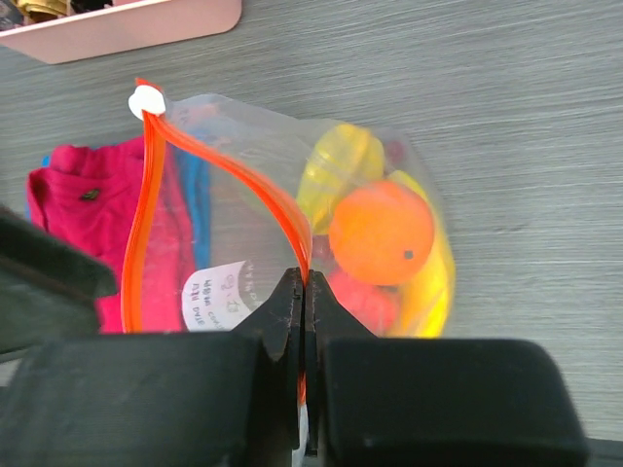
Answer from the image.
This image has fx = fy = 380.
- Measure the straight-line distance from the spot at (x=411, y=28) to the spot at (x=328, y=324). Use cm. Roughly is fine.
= 38
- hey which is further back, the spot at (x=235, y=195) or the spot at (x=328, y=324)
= spot at (x=235, y=195)
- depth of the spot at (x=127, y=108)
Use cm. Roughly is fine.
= 46
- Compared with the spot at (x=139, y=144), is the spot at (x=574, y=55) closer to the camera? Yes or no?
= Yes.
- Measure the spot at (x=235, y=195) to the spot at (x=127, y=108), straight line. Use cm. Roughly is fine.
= 19
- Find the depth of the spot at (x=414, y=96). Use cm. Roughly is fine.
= 38
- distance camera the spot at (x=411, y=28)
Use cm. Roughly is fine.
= 38
